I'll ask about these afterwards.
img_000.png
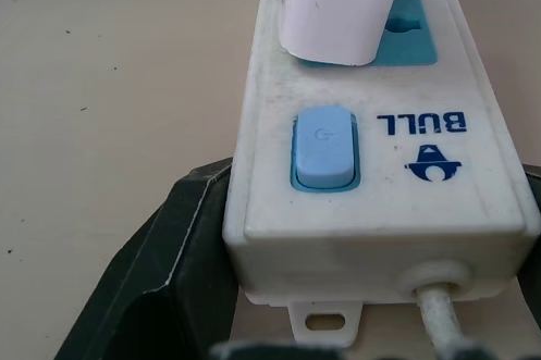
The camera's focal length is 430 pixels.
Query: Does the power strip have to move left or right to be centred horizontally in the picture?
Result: left
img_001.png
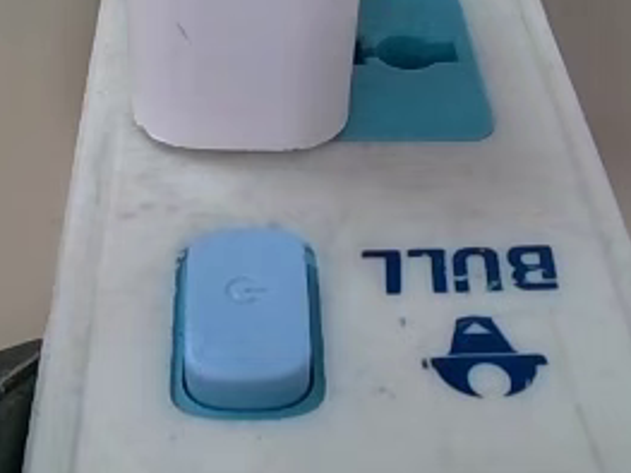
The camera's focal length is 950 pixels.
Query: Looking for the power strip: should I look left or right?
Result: right
